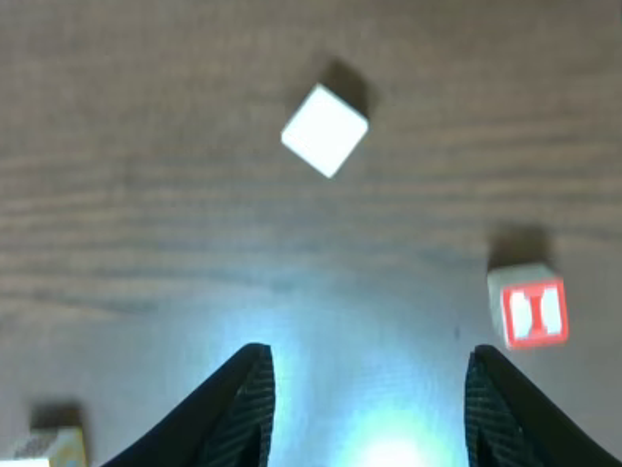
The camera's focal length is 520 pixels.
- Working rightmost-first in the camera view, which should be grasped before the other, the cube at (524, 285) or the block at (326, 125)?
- The cube.
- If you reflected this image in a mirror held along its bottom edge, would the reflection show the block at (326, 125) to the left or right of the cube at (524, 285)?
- Left.
